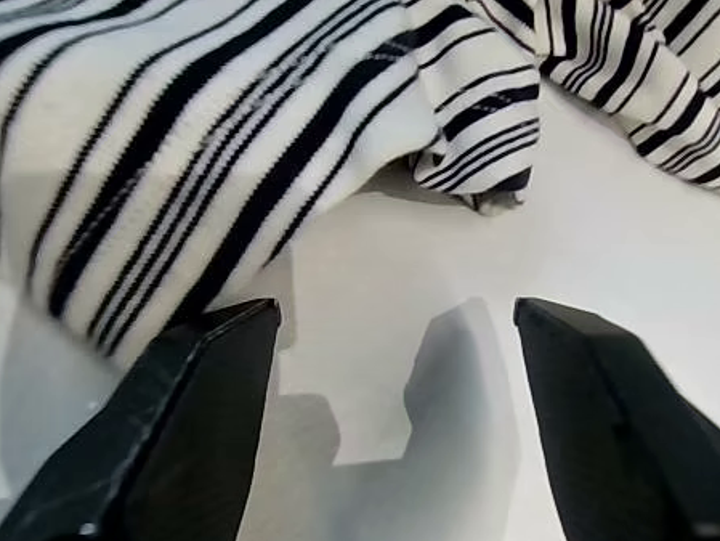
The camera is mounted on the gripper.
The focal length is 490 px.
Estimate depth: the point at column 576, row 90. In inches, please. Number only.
6.3

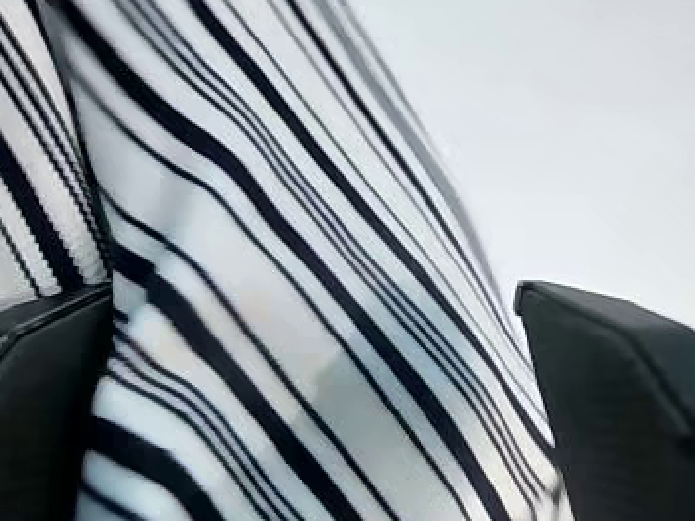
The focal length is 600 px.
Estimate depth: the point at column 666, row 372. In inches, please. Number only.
2.6

